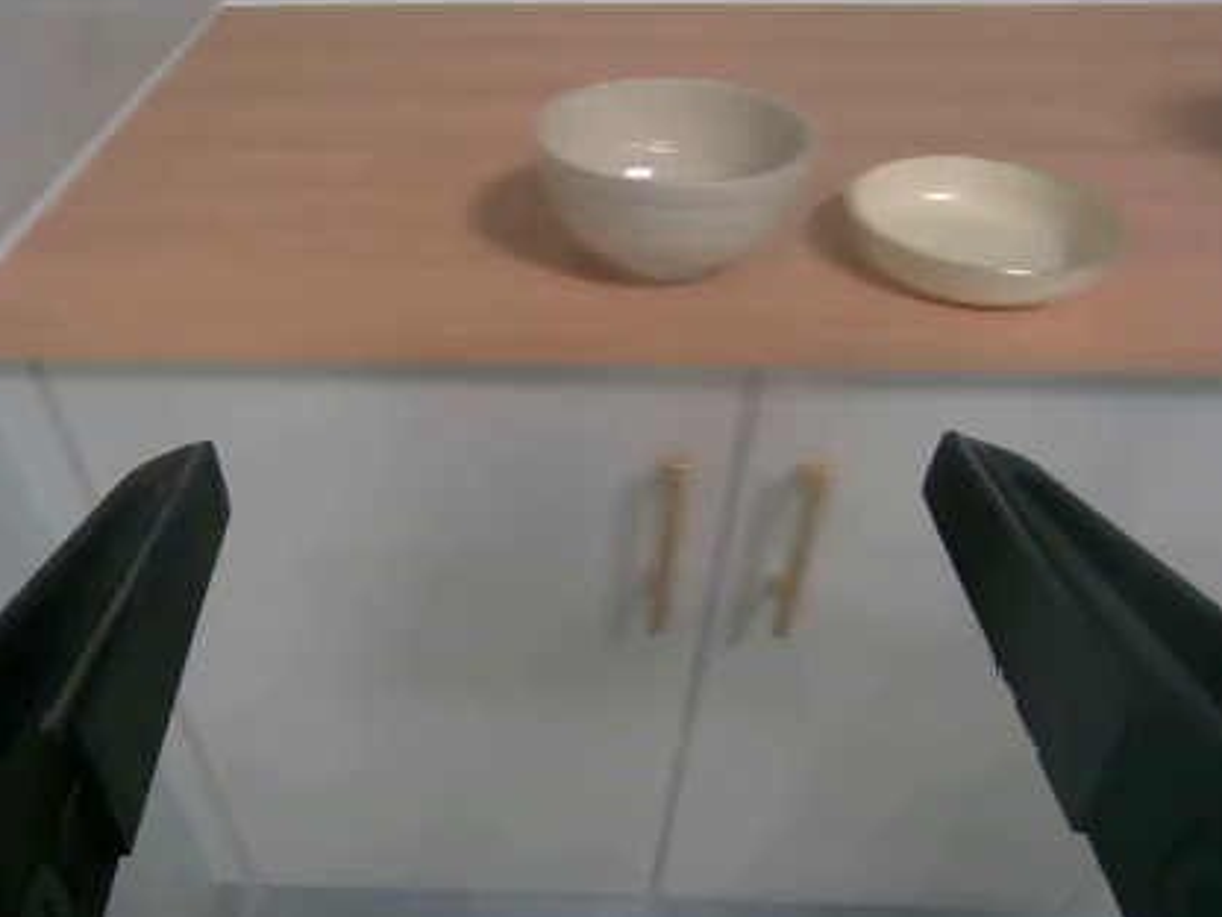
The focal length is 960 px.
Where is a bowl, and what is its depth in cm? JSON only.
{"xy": [674, 157], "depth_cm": 56.5}
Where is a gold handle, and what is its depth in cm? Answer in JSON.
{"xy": [812, 471], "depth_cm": 53.3}
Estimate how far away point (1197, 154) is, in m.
0.64
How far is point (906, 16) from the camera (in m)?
0.85
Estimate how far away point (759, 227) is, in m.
0.47
